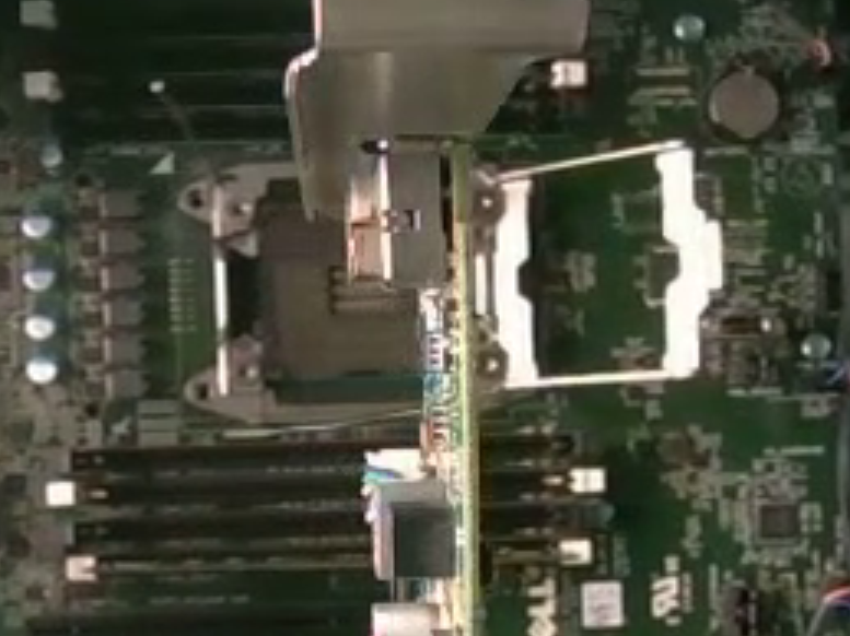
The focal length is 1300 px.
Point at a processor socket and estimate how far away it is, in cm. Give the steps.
Pixel: (329, 329)
Endpoints: (295, 174), (303, 419)
Apparent span = sqrt((303 - 295)^2 + (419 - 174)^2) = 245 px
Real span ≈ 7.1 cm
Depth = focal length * real span / apparent span = 1300 * 7.1 / 245 = 37.7 cm
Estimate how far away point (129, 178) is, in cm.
37.4
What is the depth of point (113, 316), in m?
0.37
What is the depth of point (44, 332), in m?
0.36
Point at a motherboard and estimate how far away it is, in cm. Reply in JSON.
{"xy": [703, 572], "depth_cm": 38.3}
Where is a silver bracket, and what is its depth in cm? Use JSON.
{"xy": [402, 31], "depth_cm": 12.3}
